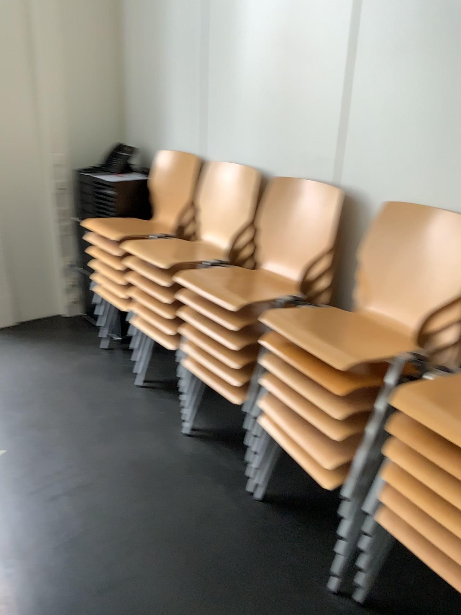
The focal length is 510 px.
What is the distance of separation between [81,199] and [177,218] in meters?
0.91

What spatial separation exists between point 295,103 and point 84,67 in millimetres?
1714

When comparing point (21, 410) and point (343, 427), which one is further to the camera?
point (21, 410)

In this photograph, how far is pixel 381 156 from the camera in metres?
1.89

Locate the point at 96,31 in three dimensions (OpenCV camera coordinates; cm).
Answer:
(-84, -170, 323)

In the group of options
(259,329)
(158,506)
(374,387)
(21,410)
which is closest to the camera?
(374,387)

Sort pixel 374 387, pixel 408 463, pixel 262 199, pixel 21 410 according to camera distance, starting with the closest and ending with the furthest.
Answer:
pixel 408 463, pixel 374 387, pixel 262 199, pixel 21 410

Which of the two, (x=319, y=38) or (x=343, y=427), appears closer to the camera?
(x=343, y=427)

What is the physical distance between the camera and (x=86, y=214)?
3.33 metres

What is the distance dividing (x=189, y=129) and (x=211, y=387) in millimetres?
1527

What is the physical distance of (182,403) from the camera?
8.10 ft

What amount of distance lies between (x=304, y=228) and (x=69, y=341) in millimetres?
1941

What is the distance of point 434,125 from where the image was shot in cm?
170

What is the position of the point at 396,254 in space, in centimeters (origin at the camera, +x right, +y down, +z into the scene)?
(60, -17, 183)

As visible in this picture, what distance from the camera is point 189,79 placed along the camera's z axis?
279cm

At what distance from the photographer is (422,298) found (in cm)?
171

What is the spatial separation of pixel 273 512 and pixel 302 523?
12 cm

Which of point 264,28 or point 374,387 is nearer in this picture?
point 374,387

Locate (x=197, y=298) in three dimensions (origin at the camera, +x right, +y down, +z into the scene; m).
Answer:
(-0.13, -0.01, 2.10)

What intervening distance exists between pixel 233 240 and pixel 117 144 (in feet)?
5.09

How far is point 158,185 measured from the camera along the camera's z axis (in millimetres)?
2959

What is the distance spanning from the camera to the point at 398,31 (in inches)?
67.0

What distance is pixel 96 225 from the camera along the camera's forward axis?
2.78m
